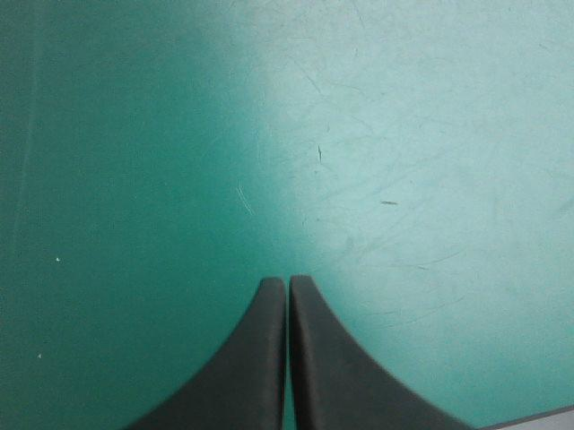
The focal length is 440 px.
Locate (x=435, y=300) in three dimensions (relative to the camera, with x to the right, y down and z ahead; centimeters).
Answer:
(8.6, 6.1, 25.1)

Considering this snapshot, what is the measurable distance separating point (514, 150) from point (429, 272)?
0.291ft

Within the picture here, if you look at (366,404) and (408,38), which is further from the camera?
(408,38)

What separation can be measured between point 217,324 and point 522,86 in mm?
230

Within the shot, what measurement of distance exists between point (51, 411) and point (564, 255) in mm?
303

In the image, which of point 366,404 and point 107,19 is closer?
point 366,404

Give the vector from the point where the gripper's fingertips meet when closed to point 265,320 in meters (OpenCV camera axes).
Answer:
(-0.005, -0.005, -0.028)

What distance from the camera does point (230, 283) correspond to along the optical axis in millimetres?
260

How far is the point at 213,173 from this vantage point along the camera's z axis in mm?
272

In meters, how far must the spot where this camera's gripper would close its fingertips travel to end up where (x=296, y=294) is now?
0.02

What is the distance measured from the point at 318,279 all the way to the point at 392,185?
7.1 cm

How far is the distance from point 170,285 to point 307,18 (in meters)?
0.19

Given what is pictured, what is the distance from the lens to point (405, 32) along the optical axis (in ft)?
0.92

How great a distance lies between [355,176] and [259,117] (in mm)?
70

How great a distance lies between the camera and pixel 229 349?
82mm

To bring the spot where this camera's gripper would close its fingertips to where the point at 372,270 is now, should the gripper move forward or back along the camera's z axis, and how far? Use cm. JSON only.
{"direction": "forward", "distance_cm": 13.6}

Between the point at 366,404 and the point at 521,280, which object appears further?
the point at 521,280

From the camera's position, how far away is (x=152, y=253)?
0.27m

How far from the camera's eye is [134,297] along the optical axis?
26.3cm

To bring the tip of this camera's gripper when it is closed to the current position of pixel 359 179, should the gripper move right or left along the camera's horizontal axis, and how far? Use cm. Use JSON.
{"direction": "right", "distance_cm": 4.4}

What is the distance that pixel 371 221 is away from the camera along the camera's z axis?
0.26 metres

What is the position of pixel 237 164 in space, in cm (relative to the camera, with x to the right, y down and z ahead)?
(-2.8, -1.8, 27.2)

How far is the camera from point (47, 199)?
10.90 inches

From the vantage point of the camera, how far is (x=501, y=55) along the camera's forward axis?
273 millimetres

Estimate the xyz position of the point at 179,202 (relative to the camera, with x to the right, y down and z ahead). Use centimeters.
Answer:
(-6.3, 0.6, 27.1)
